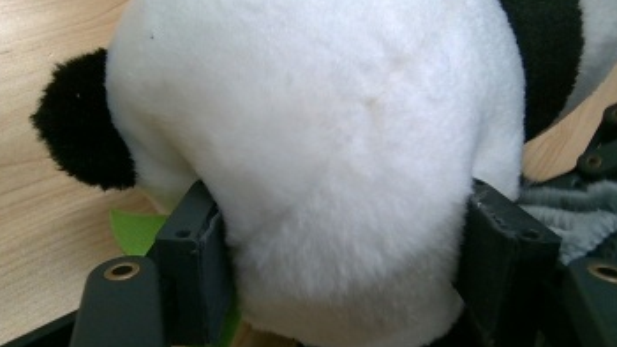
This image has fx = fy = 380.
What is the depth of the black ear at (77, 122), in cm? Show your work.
Real span ≈ 3.2 cm
Opposite edges: (63, 64), (93, 183)
Apparent span = √((93 - 63)² + (183 - 64)²) = 123 px
Distance = focal length × real span / apparent span = 380 × 3.2 / 123 = 9.9 cm
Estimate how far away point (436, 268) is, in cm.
8.5
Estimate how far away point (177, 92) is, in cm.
8.7
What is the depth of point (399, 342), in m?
0.090
